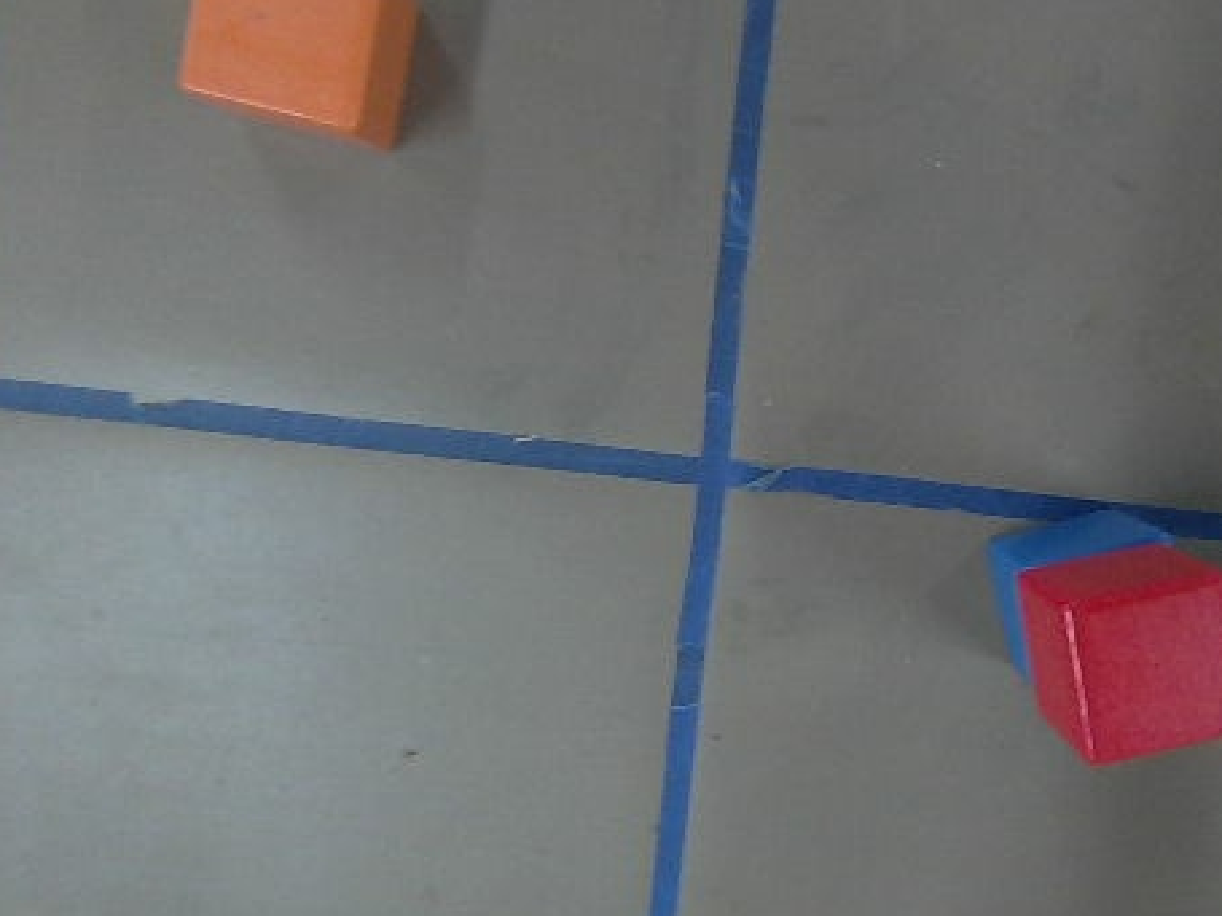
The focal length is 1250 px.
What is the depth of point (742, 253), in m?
0.417
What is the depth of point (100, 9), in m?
0.385
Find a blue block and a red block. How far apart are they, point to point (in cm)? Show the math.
Blue block: at (1097, 533), depth ≈ 41.6 cm
Red block: at (1132, 627), depth ≈ 35.1 cm
Gap in the image plane ≈ 2.6 cm
Depth gap = 41.6 − 35.1 = 6.5 cm
Total distance = √(gap in the image plane² + depth gap²) = √(2.6² + 6.5²) = 7.0 cm
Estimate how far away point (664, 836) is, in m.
0.445
